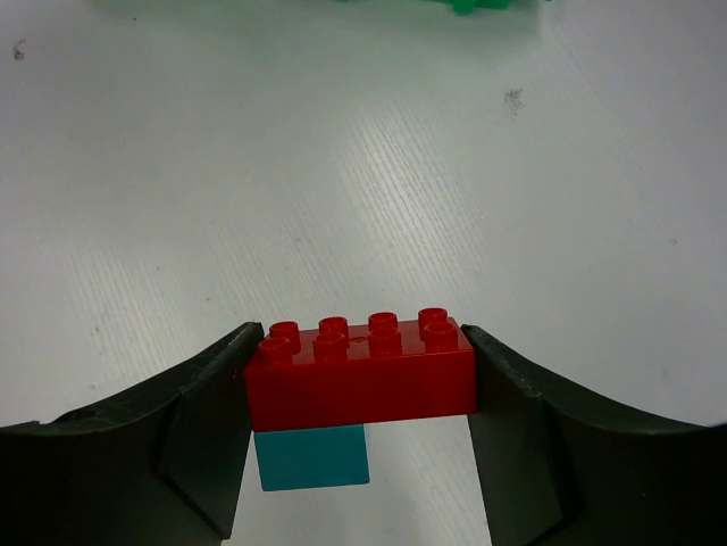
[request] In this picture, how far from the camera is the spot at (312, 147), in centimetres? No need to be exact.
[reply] From where the picture was taken, the spot at (312, 147) is about 30 centimetres away.
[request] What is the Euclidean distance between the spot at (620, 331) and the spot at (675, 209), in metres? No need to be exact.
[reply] A string stretched from the spot at (620, 331) to the spot at (675, 209) would measure 0.09 metres.
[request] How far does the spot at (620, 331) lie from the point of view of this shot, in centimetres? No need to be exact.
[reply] The spot at (620, 331) appears at a camera distance of 28 centimetres.
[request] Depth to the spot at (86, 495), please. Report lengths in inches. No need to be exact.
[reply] From the viewpoint of this photo, the spot at (86, 495) is 2 inches away.
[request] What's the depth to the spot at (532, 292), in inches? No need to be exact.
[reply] Measured from the camera, the spot at (532, 292) is 11 inches away.
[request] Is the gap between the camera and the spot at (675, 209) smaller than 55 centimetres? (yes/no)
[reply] Yes
